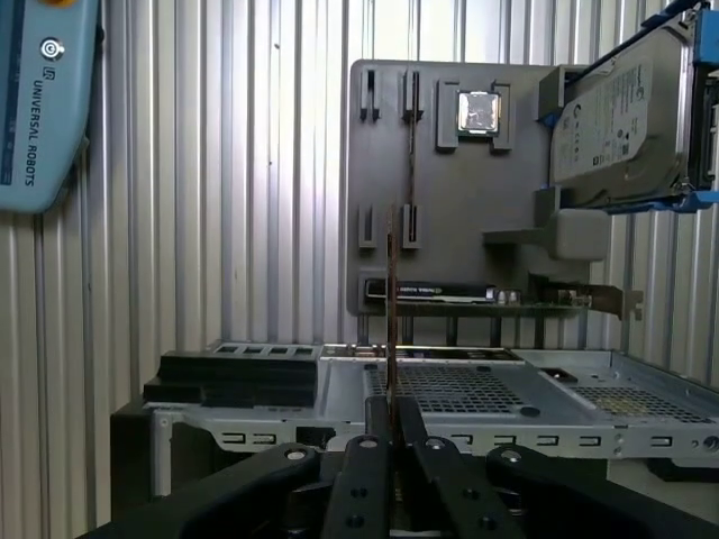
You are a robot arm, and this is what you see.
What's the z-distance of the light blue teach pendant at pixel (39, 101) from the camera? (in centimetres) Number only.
32.9
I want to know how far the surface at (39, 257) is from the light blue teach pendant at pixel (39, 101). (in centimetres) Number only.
12.9
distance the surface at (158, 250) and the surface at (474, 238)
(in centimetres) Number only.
26.9
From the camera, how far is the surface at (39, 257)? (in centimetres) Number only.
37.6
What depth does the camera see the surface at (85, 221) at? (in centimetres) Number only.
37.4
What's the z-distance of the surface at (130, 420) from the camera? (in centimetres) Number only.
21.4
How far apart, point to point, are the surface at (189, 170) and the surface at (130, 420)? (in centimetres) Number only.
22.7
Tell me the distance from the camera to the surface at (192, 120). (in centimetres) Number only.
37.1
